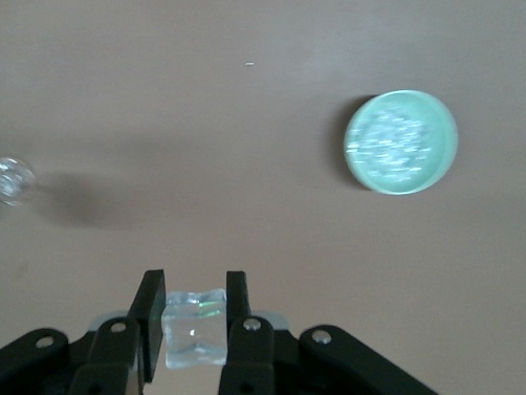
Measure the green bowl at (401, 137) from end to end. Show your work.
Real size ≈ 14.7 cm
Endpoints: (345, 142), (457, 142)
Size in pixels = 457 − 345 = 112 px
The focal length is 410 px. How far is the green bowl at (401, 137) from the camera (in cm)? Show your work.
Depth = focal length × real size ÷ size in pixels = 410 × 14.7 ÷ 112 = 53.8 cm
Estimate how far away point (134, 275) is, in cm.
60.3
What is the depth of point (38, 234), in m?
0.598
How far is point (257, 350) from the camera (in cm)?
10.5
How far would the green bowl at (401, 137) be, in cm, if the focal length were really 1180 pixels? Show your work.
Depth = focal length × real size ÷ size in pixels = 1180 × 14.7 ÷ 112 = 154.9 cm
